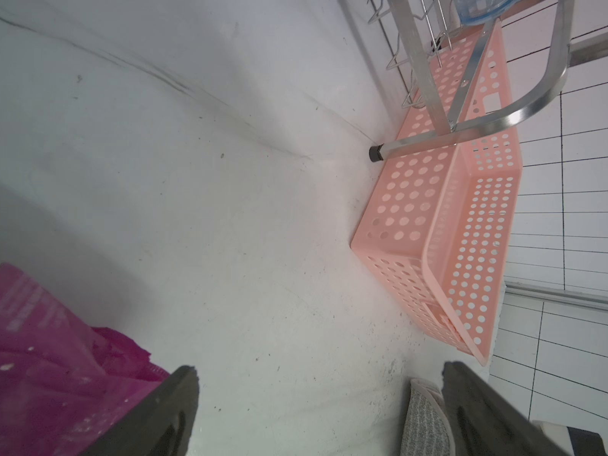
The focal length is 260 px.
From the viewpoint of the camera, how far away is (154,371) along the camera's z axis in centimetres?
12.4

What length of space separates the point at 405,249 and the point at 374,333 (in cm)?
14.0

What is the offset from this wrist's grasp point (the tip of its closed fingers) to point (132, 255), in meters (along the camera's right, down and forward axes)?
(-0.091, -0.037, 0.040)

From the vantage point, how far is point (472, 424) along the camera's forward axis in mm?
65

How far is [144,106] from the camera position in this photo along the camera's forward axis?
13.4 centimetres

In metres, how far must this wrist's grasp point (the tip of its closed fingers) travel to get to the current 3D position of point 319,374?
0.164

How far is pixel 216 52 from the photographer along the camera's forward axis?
0.519 ft

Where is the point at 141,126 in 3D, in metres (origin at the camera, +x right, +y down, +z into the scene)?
(-0.084, -0.049, 0.134)

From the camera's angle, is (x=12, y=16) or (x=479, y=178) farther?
(x=479, y=178)

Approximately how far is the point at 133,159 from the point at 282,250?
0.362 feet

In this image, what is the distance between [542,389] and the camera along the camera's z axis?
2.062 feet

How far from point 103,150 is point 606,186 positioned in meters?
0.733

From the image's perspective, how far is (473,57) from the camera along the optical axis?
0.874ft

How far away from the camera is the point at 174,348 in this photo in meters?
0.151

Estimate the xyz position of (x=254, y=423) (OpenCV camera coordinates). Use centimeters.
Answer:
(-3.7, 13.7, 19.2)

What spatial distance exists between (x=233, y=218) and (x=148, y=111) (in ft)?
0.235

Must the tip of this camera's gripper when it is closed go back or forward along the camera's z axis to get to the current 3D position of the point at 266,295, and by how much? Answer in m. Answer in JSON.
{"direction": "forward", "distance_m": 0.098}

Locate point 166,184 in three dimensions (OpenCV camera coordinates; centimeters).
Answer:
(-7.6, -2.2, 14.4)

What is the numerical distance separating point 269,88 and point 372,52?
0.148 metres

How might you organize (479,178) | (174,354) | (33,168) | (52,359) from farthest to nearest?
(479,178) → (174,354) → (33,168) → (52,359)

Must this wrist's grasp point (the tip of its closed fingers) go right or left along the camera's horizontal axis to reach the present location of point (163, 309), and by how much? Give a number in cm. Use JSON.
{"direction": "left", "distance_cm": 8.1}

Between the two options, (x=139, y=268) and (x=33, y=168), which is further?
(x=139, y=268)

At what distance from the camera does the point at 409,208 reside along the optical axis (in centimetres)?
22.6

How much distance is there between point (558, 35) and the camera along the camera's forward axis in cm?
21.6

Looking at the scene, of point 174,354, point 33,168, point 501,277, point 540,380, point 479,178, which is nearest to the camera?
point 33,168

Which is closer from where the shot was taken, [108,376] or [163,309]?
[108,376]

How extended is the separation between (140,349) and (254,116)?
146mm
